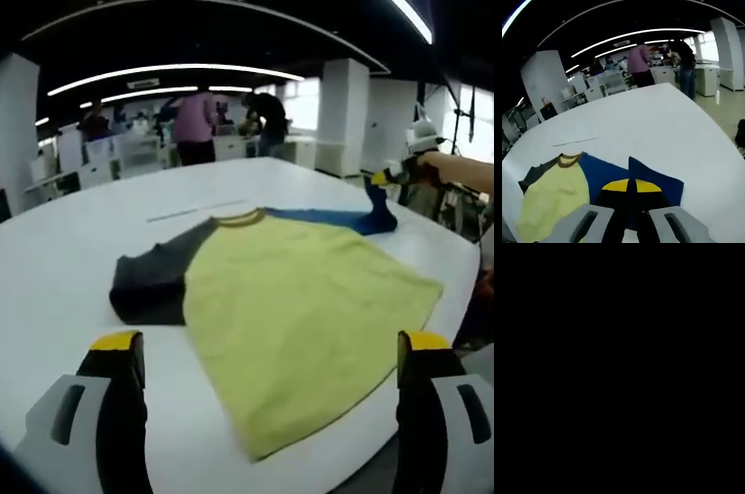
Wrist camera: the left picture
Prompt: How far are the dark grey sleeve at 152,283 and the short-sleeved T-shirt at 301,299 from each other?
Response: 203 mm

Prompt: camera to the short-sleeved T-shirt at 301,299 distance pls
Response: 278 mm

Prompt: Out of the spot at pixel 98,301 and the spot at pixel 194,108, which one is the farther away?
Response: the spot at pixel 194,108

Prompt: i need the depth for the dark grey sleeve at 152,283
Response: 277 mm

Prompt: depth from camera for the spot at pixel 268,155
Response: 2384 mm

